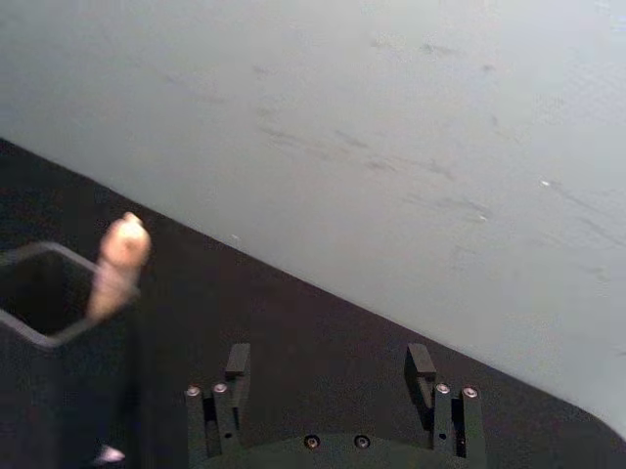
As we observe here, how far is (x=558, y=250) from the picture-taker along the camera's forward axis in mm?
372

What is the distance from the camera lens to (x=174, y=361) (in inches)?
13.25

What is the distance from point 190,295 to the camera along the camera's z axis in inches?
15.93

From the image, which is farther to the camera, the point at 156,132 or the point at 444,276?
the point at 156,132

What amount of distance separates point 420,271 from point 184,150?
328 millimetres

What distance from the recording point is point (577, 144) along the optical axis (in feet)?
1.112

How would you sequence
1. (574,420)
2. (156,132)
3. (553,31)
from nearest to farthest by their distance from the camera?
(553,31) < (574,420) < (156,132)

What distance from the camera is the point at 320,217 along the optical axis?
45.4 centimetres

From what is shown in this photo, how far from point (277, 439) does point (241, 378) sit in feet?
0.638

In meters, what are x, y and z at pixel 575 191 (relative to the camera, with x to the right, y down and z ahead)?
(0.244, -0.040, 0.351)

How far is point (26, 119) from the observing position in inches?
22.87

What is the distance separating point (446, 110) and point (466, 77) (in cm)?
3.3

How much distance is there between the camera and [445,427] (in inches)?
4.83

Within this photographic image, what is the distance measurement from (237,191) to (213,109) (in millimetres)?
102

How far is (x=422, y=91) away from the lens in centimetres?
37.1

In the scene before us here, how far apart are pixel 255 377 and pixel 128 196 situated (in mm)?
351

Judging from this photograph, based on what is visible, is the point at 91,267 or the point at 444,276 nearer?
the point at 91,267

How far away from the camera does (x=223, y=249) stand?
0.483 meters

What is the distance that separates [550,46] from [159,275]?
430 mm

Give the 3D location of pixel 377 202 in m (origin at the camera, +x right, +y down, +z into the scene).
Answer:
(0.073, -0.035, 0.423)

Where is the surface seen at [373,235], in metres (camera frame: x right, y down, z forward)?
(0.071, 0.001, 0.437)

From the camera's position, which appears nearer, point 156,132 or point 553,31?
point 553,31

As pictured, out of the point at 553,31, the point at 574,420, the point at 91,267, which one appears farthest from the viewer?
the point at 574,420
